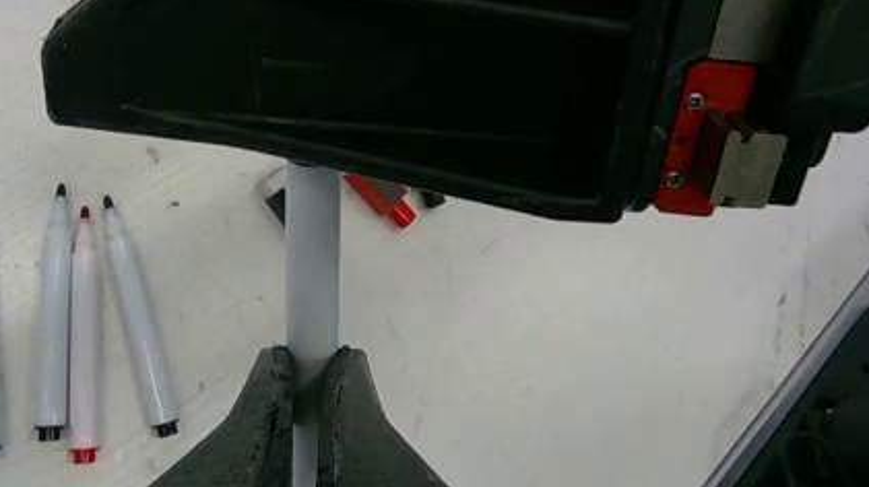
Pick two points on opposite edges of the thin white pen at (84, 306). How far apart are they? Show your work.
Real size ≈ 8.8 cm
Edges: (84, 207), (84, 463)
Size in pixels = 463 − 207 = 256 px
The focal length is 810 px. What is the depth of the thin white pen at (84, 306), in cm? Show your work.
Depth = focal length × real size ÷ size in pixels = 810 × 8.8 ÷ 256 = 27.8 cm
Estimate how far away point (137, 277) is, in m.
0.288
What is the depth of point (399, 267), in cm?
34.1
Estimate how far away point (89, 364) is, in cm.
27.4
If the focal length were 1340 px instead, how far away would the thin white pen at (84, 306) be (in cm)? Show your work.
Depth = focal length × real size ÷ size in pixels = 1340 × 8.8 ÷ 256 = 46.1 cm
